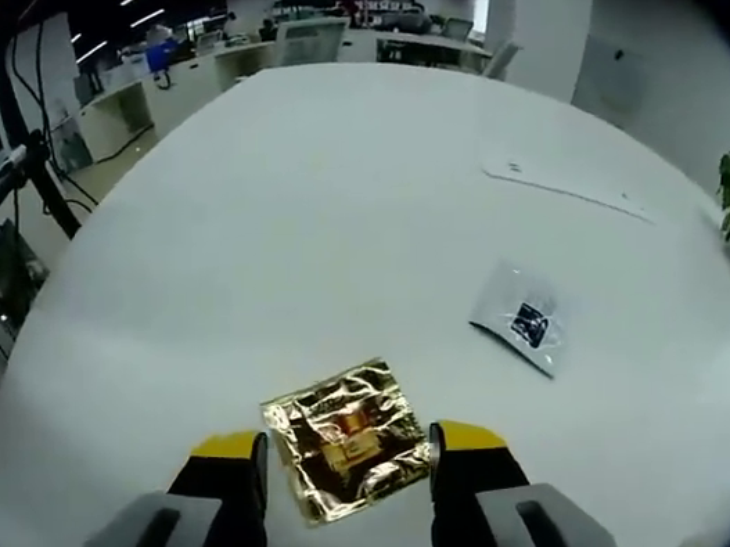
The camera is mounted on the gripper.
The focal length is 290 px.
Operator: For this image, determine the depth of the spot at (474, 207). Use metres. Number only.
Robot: 0.224
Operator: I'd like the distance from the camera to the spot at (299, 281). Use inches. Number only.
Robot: 6.8
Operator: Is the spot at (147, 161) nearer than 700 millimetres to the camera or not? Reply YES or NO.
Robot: YES
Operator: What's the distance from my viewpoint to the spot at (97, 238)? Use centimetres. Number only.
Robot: 20.8
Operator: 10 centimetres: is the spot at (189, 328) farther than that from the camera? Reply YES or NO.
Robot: YES
